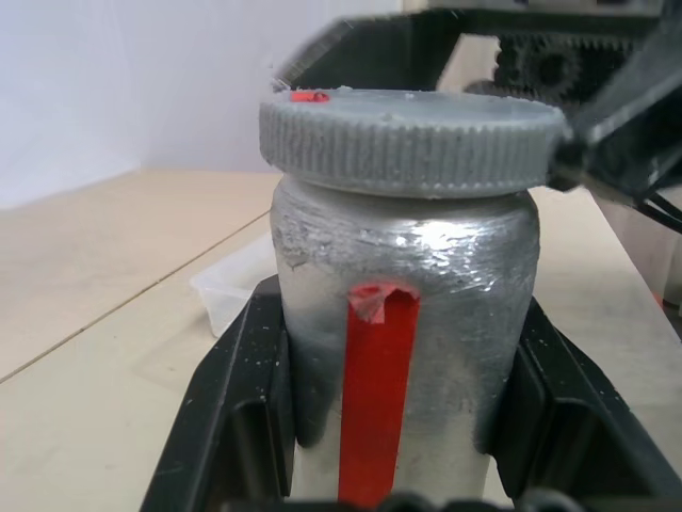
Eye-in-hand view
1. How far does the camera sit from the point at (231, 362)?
65 millimeters
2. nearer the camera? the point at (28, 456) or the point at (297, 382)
the point at (297, 382)
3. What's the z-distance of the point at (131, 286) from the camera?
332 millimeters
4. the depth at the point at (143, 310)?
296 millimeters
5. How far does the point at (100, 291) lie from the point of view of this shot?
328 millimeters
